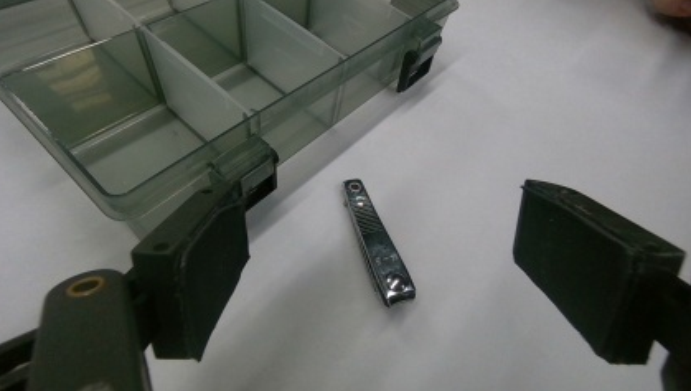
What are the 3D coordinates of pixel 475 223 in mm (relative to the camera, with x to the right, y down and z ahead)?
(59, 13, 162)

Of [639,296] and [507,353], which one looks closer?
[639,296]

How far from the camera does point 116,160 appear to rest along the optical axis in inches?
5.83

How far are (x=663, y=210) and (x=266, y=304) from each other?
204 millimetres

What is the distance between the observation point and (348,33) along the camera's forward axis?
0.641 feet

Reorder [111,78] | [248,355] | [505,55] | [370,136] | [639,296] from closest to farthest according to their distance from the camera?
[639,296] < [248,355] < [111,78] < [370,136] < [505,55]

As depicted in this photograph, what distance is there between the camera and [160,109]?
165 millimetres

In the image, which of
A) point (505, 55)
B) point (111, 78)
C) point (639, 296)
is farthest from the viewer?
point (505, 55)

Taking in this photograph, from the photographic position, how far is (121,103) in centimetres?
15.0

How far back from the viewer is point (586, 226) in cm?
7.4

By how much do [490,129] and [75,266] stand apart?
0.653ft

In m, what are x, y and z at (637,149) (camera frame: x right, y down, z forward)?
(0.170, -0.027, 0.207)

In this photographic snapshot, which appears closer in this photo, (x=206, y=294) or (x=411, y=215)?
(x=206, y=294)

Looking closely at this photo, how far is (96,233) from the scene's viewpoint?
0.133 metres

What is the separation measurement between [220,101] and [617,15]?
1.105 feet

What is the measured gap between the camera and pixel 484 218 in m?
0.164

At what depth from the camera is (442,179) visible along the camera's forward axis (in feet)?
0.566

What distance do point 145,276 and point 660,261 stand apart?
0.298 ft

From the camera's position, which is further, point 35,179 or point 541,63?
point 541,63

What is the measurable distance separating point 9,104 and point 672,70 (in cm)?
38.0

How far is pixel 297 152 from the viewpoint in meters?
0.168

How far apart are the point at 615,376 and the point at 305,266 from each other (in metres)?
0.124

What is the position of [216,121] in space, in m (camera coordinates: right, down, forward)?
(-0.050, -0.029, 0.139)
